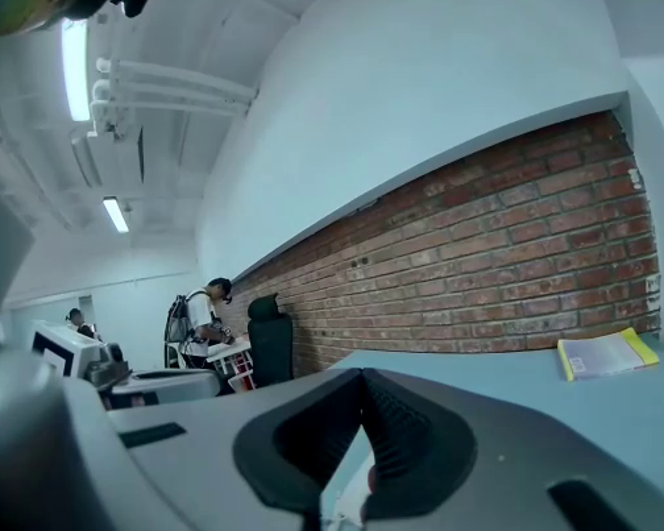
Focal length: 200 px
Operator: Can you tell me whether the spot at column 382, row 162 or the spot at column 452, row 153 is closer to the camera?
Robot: the spot at column 452, row 153
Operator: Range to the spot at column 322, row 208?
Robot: 87.0cm
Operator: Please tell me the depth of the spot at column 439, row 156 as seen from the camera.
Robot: 48.7cm
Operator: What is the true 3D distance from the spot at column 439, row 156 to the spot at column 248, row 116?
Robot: 177.5cm
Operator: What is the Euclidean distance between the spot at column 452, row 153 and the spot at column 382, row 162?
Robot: 23.0cm
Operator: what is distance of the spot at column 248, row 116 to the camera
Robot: 151.0cm
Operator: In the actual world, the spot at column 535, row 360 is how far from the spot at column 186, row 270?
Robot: 537.2cm
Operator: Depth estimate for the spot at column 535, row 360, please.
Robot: 35.7cm
